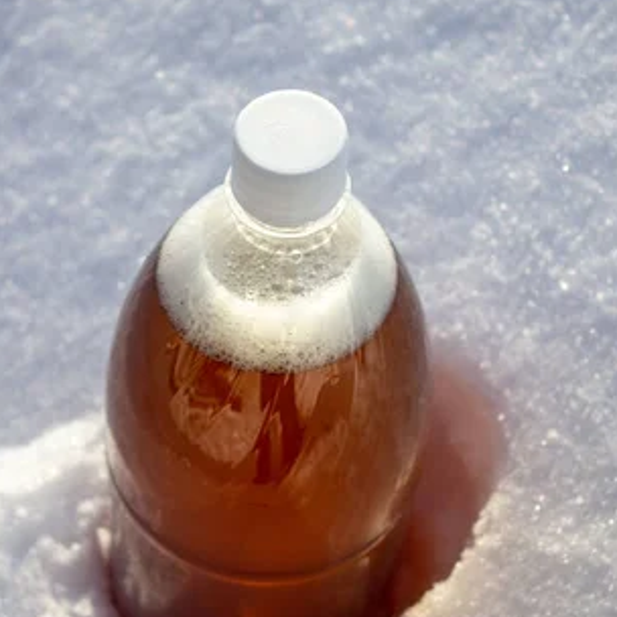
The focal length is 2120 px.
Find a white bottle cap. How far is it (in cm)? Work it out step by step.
Pixel: (289, 159)
Edges: (281, 228), (297, 90)
Size in the image = √((297 − 281)² + (228 − 90)²) = 139 px
Actual size ≈ 3.7 cm
Depth = focal length × actual size / size in the image = 2120 × 3.7 / 139 = 56.4 cm
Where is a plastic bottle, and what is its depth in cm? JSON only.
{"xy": [266, 410], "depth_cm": 59.3}
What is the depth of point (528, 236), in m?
0.71
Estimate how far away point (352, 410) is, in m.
0.60
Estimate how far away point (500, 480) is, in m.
0.67
